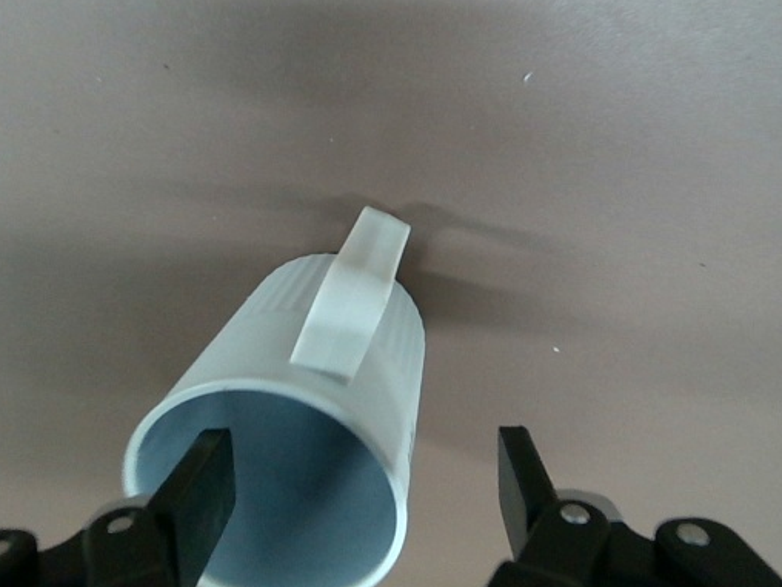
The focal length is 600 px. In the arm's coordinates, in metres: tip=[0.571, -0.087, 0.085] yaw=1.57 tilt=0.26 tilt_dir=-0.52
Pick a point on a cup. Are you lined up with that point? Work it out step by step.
Cup: pixel (327, 398)
Going straight down, the gripper lands at: (403, 307)
Offset right in the image ≈ -0.005 m
Offset up in the image ≈ 0.028 m (measured parallel to the ground, though from here the point appears below the landing spot)
Image right, in the arm's axes = (cos(yaw), sin(yaw)) = (cos(1.57), sin(1.57)) = (0.001, 1.000)
Image up, in the arm's axes = (-sin(yaw), cos(yaw)) = (-1.000, 0.001)
Move = offset right × image right + offset up × image up = -0.005 × (0.001, 1.000) + 0.028 × (-1.000, 0.001) = (-0.028, -0.005) m
New position = tip + move = (0.571, -0.087) + (-0.028, -0.005) = (0.543, -0.092) m
Length of the move = √((-0.028)² + (-0.005)²) = 0.028 m
Lined up (within 0.02 m)? 0.028 ≥ 0.02, so no
